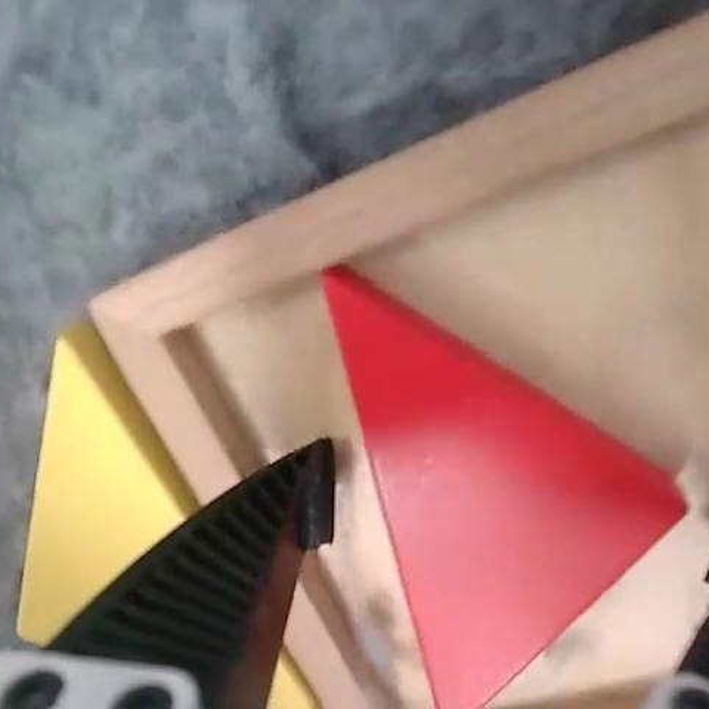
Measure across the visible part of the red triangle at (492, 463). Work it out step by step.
Actual size ≈ 3.9 cm
Edges: (380, 494), (605, 434)
Size in the image = √((605 - 380)² + (494 - 434)²) = 233 px
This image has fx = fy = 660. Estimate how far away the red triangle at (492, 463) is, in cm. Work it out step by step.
Distance = focal length · actual size / size in the image = 660 · 3.9 / 233 = 11.0 cm
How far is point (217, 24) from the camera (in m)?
0.10
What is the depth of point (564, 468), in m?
0.11
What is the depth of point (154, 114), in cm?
10.1
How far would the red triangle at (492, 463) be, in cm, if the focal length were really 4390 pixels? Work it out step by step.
Distance = focal length · actual size / size in the image = 4390 · 3.9 / 233 = 73.5 cm
